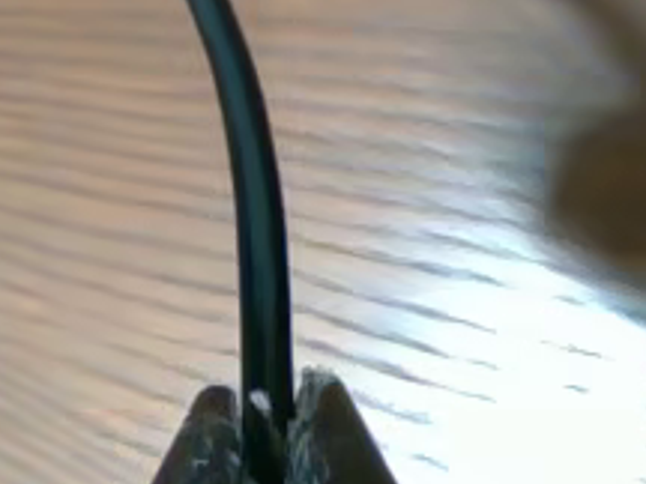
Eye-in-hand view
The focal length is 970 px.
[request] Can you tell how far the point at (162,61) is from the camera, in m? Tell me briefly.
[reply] Approximately 0.145 metres.
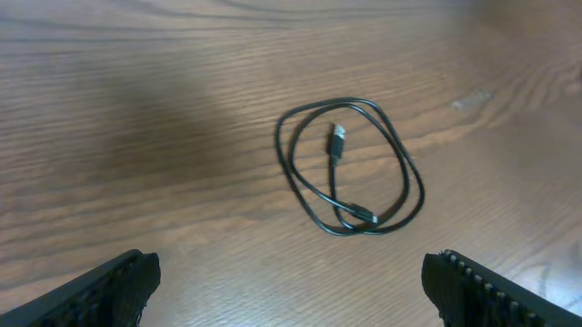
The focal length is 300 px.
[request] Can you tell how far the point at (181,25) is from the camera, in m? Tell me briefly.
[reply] Approximately 0.291 metres.
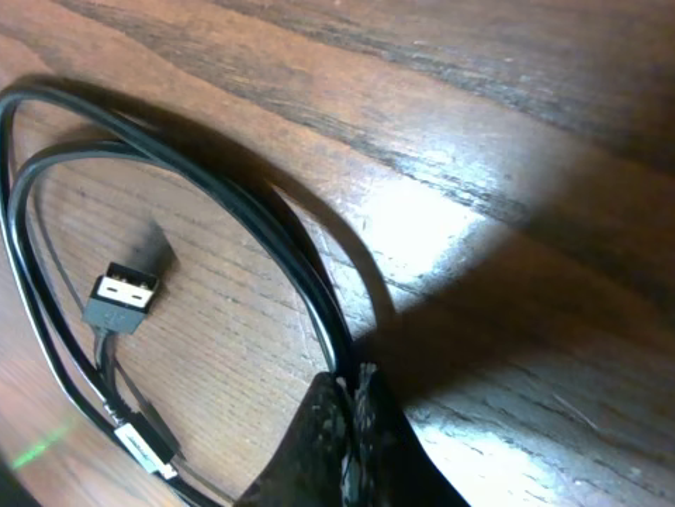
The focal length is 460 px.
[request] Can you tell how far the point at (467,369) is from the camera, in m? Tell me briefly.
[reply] Approximately 0.080 metres.
